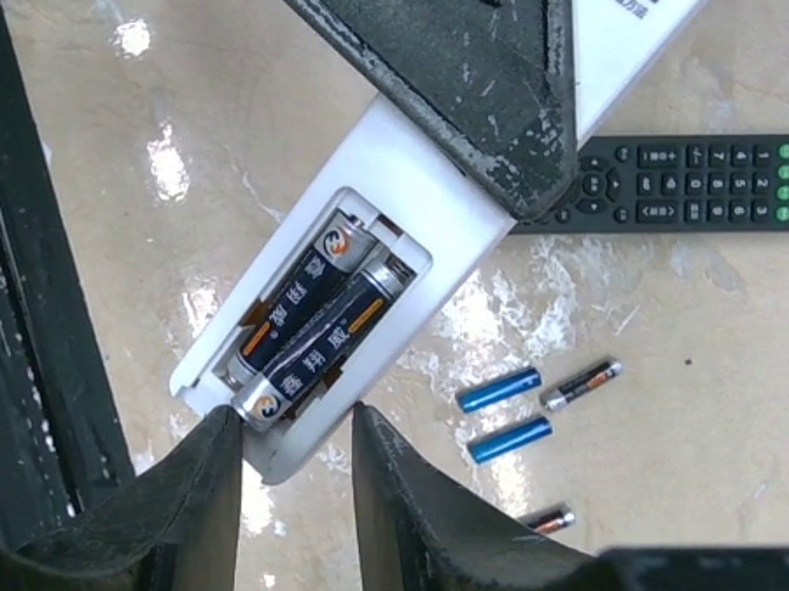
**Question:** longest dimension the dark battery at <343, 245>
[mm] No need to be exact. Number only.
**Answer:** 44

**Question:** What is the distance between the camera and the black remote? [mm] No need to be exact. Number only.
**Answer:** 326

